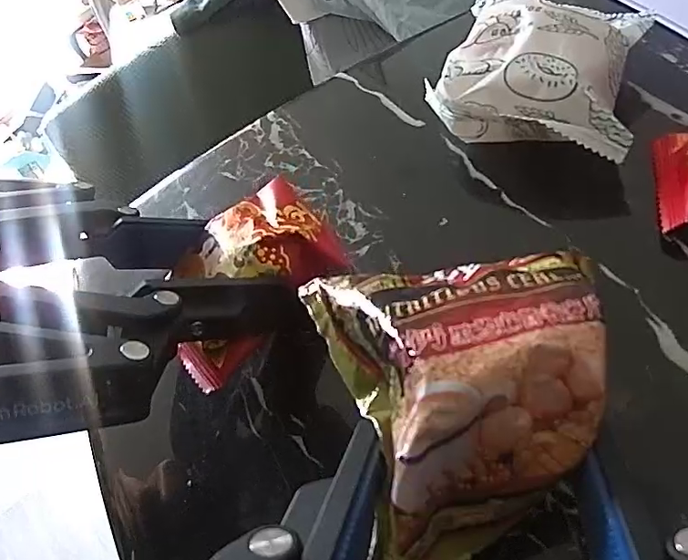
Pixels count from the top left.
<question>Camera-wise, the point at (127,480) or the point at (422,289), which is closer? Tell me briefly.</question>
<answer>The point at (422,289) sits closer.</answer>
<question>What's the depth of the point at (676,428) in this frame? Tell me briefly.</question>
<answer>Roughly 0.126 m.</answer>
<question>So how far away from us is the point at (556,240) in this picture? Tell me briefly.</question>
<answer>About 0.179 m from the camera.</answer>
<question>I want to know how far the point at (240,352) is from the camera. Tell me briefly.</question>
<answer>The camera is 0.191 m from the point at (240,352).</answer>
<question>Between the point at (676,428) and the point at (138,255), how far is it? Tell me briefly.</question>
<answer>Just about 0.184 m.</answer>
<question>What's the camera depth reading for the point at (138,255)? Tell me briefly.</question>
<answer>0.196 m from the camera.</answer>
